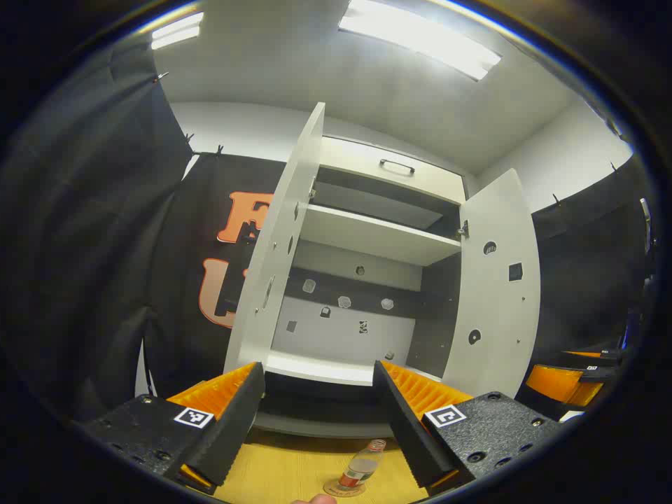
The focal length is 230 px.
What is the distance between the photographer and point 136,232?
23.68 inches

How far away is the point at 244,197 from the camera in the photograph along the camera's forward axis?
98.3 cm

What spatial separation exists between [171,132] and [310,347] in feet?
3.93

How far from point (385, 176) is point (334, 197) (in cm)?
21.2

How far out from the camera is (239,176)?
102.1cm

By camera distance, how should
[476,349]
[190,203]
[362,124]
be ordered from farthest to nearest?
1. [362,124]
2. [190,203]
3. [476,349]

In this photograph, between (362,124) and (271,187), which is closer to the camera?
(271,187)

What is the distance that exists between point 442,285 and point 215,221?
0.97 m

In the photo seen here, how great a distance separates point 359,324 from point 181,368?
798mm

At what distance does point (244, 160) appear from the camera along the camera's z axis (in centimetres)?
106.3

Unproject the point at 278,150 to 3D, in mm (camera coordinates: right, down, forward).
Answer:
(-342, -723, 1229)

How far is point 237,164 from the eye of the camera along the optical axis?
1.05m

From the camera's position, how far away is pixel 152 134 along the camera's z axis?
0.54m

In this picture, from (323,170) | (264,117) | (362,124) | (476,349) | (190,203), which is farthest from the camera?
(362,124)

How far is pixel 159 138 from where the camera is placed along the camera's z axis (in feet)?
1.98

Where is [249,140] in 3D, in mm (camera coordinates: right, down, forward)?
(-553, -844, 1228)

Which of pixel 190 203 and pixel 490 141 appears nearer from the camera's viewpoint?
pixel 190 203

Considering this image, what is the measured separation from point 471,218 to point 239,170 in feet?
3.56

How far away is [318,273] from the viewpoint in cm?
77.8

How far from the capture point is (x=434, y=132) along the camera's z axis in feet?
5.18

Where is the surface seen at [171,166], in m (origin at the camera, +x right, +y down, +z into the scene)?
(-0.772, -0.474, 0.776)

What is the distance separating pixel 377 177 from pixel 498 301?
0.47 meters

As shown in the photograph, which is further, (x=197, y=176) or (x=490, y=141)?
(x=490, y=141)
